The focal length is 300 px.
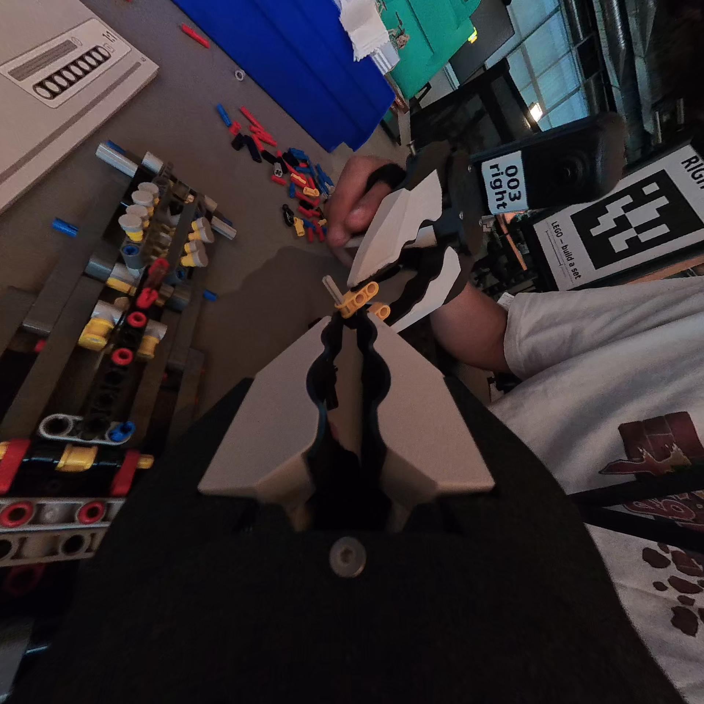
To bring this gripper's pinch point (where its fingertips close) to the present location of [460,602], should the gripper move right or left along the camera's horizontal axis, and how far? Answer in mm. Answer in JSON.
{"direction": "right", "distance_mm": 16}

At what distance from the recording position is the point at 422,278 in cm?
18.1

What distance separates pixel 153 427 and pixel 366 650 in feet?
0.409

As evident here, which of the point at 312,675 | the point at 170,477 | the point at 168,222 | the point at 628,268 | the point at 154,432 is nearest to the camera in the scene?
the point at 312,675

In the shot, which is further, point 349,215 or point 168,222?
point 349,215

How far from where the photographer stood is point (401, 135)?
79.6 cm

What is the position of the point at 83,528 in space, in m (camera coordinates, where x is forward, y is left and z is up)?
(0.093, 0.084, -0.056)

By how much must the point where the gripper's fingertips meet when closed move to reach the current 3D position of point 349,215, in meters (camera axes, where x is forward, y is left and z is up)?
(0.023, 0.001, 0.067)

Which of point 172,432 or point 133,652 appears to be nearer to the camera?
point 133,652

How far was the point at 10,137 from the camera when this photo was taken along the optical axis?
0.130m

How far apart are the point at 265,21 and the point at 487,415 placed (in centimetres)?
38.5

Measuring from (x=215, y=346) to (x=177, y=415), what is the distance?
0.048 m

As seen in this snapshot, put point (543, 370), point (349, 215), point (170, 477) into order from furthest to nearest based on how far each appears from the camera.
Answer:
point (543, 370)
point (349, 215)
point (170, 477)

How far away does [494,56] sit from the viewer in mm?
4828

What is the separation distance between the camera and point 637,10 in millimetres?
3572

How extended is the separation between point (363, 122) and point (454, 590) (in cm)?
43.2

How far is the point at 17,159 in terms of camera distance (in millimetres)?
129

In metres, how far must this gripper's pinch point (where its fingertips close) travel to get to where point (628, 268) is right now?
0.667

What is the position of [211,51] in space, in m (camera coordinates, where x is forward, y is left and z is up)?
(0.274, 0.130, 0.279)

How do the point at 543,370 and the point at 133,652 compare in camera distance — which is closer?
the point at 133,652

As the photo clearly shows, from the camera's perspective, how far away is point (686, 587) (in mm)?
215

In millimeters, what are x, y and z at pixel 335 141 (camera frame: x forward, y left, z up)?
(370, 20, 263)

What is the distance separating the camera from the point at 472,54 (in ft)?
14.775

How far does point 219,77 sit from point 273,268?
0.197 meters

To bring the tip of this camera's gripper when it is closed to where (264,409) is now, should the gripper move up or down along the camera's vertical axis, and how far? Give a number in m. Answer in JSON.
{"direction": "down", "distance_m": 0.031}

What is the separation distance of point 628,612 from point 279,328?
0.342 metres

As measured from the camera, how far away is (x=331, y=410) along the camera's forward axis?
22.0cm
